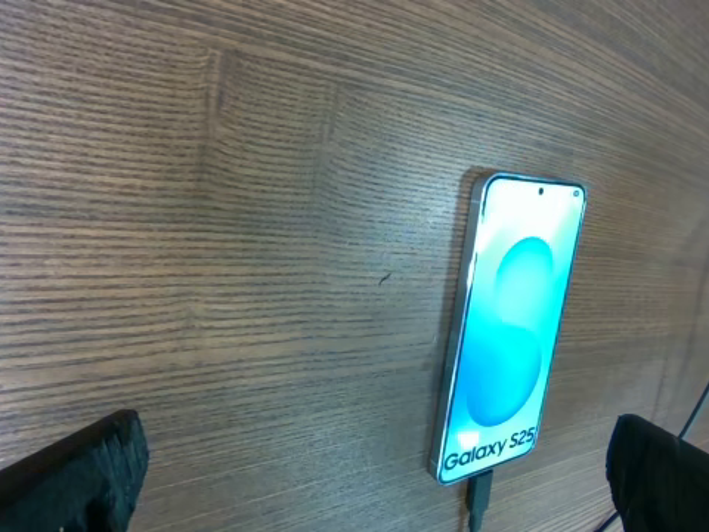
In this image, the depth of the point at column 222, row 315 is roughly 0.152 m.
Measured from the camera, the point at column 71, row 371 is 0.133 m away.
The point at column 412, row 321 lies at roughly 0.195 m from the camera.
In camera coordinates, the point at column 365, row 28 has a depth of 0.153 m.
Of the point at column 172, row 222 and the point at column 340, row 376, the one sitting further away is the point at column 340, row 376.
